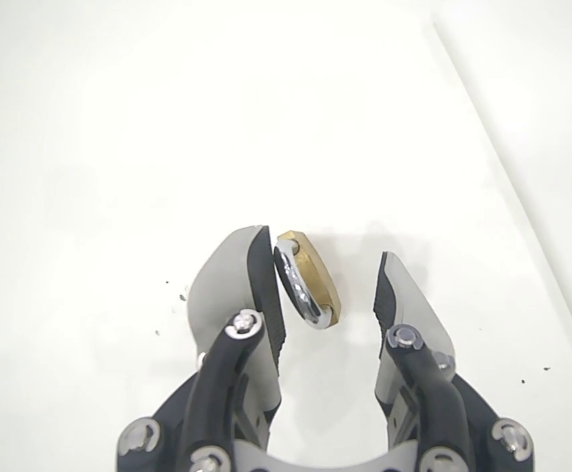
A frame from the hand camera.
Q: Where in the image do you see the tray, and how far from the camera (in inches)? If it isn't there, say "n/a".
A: n/a
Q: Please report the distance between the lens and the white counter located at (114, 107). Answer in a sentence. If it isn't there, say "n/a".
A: I'd say 7.8in.
